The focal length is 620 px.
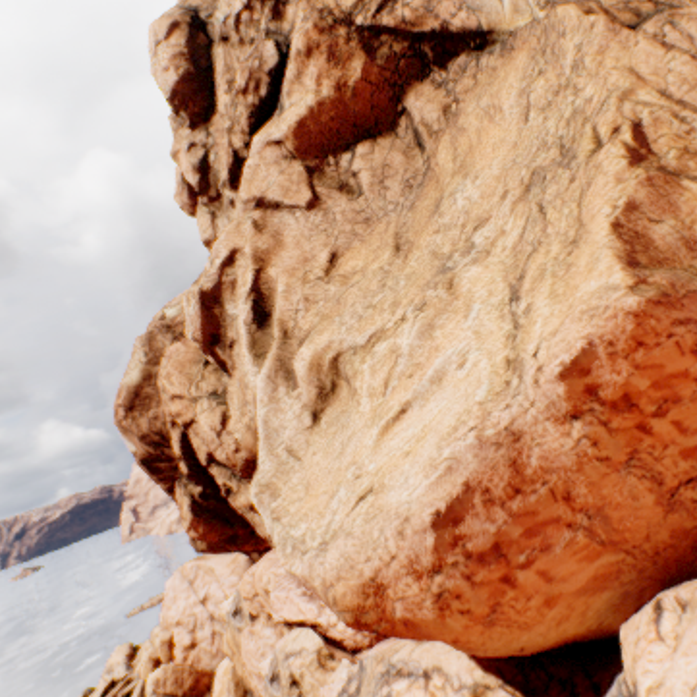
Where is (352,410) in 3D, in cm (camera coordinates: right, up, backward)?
(11, -121, -1234)

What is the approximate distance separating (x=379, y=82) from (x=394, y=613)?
13856 mm

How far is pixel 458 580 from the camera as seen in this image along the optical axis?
961 centimetres

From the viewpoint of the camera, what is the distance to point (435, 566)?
958cm

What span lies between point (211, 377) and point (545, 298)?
40.9 ft

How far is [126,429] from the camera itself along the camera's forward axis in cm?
3506

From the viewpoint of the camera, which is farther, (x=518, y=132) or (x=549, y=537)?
(x=518, y=132)

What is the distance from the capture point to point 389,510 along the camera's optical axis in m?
9.98

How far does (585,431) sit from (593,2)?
12.5 metres

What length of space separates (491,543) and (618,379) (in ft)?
10.7

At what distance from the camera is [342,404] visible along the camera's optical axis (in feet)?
42.8

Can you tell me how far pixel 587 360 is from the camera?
919 centimetres

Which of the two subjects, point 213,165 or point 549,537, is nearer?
point 549,537

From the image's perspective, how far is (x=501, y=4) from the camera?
1694 centimetres

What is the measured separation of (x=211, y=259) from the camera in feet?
55.1

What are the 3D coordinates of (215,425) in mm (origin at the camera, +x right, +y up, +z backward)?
(-3734, -2177, -18110)

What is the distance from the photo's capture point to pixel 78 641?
8324 centimetres

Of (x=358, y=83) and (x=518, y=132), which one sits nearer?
(x=518, y=132)

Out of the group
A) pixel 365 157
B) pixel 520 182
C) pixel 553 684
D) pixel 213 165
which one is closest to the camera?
pixel 553 684

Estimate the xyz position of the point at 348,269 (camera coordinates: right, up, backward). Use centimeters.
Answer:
(4, 197, -1524)

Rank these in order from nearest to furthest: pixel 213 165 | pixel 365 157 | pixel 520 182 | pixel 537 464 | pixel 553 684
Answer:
pixel 537 464 < pixel 553 684 < pixel 520 182 < pixel 365 157 < pixel 213 165

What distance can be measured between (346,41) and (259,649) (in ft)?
88.9

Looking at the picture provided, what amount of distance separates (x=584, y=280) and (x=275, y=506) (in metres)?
7.07
